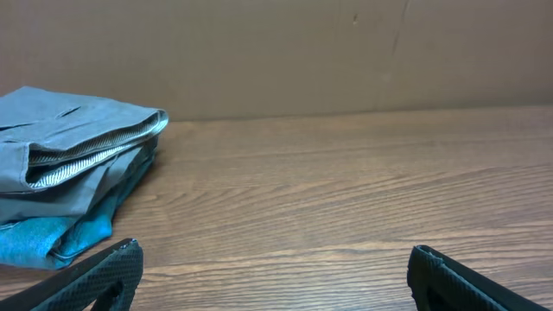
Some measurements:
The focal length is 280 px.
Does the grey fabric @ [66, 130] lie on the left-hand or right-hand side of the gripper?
Left
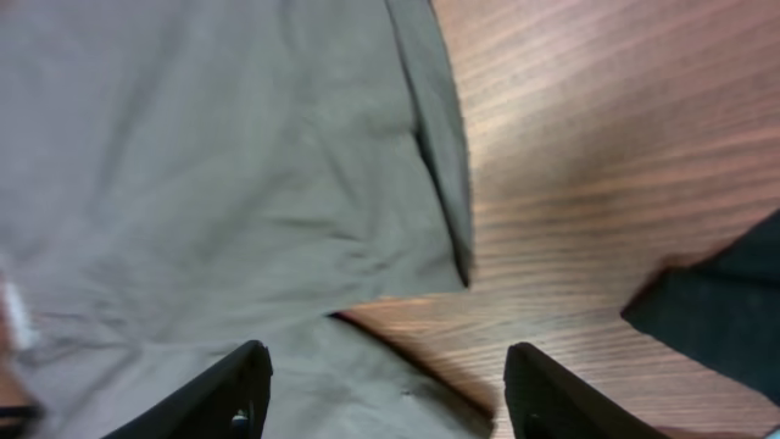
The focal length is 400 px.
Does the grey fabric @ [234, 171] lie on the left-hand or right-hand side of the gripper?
Left
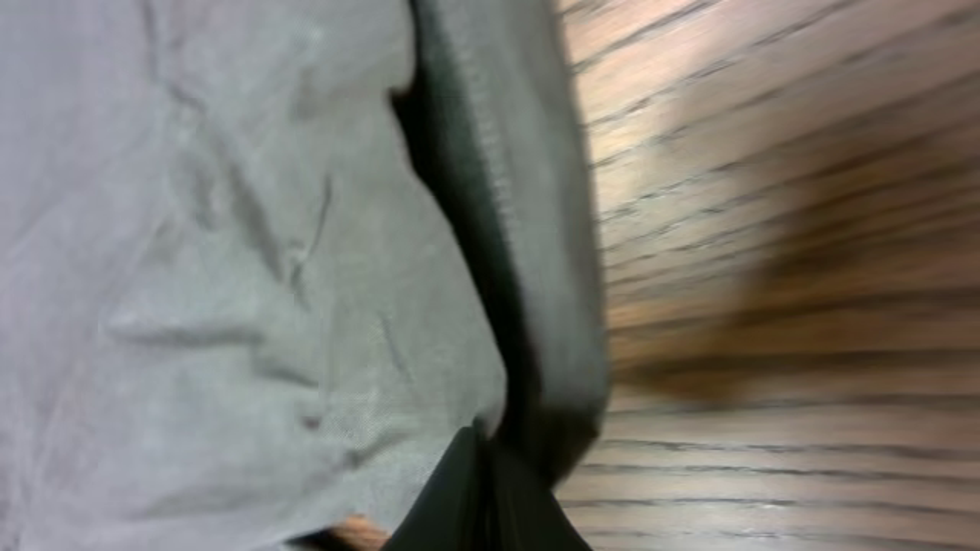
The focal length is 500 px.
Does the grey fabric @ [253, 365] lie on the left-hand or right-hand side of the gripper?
Left
